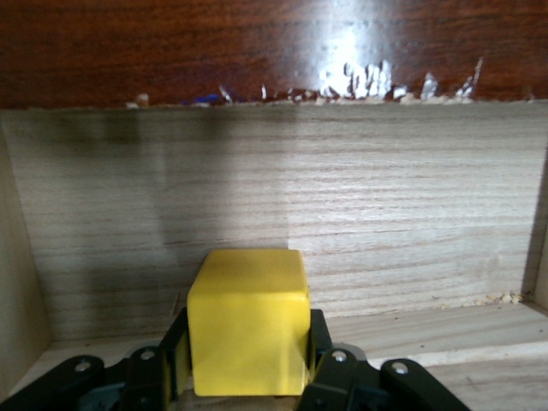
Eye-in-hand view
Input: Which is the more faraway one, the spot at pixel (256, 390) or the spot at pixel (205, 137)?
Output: The spot at pixel (205, 137).
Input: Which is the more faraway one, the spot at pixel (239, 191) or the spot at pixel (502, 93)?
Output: The spot at pixel (239, 191).
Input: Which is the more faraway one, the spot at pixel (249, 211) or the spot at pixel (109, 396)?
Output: The spot at pixel (249, 211).
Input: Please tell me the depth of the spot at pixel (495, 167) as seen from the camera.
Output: About 19.3 cm.
